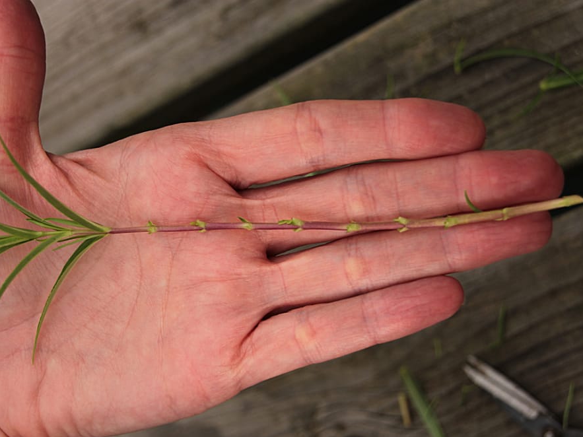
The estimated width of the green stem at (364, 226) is 0.002m.
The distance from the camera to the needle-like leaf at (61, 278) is 0.221m.
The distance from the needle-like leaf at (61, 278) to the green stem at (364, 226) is 0.087m.
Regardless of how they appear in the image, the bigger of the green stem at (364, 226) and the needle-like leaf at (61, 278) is the green stem.
